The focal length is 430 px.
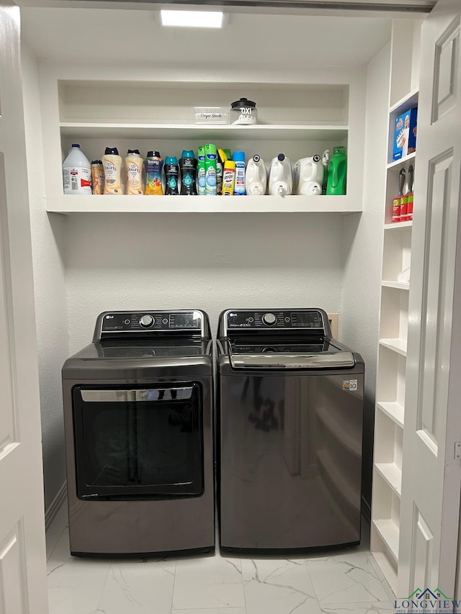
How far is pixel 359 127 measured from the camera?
7.09 ft

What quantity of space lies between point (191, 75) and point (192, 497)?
6.50 feet

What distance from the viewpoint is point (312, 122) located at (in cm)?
236

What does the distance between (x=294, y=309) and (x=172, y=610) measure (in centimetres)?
146

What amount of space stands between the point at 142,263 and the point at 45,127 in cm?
84

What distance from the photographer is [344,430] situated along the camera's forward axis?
190 centimetres

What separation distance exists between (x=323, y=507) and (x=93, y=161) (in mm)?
2036

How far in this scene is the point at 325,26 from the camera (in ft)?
5.85

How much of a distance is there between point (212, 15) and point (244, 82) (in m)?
0.47

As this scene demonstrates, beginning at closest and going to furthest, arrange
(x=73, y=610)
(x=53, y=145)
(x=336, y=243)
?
(x=73, y=610) < (x=53, y=145) < (x=336, y=243)

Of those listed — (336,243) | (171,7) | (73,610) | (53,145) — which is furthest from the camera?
(336,243)

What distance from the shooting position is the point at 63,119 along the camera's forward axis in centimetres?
222

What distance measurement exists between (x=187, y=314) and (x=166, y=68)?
1217mm

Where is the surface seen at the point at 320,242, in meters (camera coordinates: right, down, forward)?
(0.53, -0.38, 2.54)

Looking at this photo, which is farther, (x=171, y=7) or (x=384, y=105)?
(x=384, y=105)

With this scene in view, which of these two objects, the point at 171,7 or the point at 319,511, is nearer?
the point at 171,7

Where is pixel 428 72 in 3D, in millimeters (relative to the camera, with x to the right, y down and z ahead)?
(489, -581, 1066)

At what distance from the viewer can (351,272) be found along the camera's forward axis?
2402 mm

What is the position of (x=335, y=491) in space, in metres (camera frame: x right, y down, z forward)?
(0.47, 0.82, 1.92)

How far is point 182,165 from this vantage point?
2.24 meters

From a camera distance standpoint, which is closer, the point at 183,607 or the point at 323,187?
the point at 183,607

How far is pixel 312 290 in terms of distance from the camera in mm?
2574

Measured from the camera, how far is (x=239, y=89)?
7.55 ft
